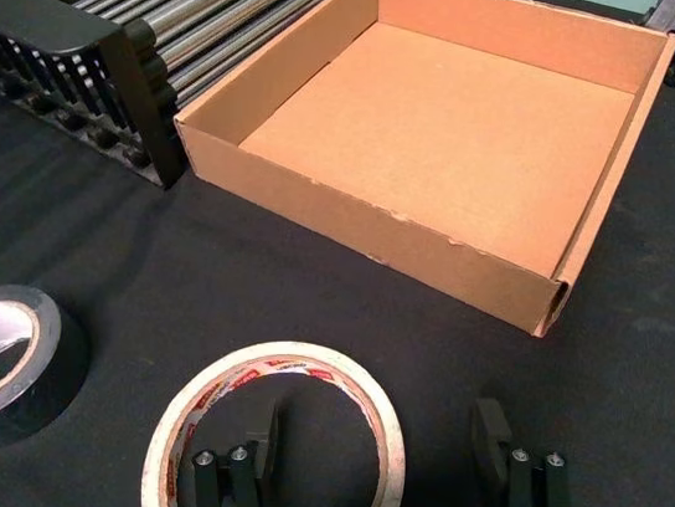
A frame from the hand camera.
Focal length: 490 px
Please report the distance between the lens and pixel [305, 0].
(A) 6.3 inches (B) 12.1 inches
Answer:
B
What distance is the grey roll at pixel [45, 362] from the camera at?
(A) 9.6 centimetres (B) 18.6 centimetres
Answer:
B
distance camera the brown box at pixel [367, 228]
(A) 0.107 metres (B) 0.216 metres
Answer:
B
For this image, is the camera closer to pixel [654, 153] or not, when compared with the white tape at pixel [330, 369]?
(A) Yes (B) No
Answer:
B
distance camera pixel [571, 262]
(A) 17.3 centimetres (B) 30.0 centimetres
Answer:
A
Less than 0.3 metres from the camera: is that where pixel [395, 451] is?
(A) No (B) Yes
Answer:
B
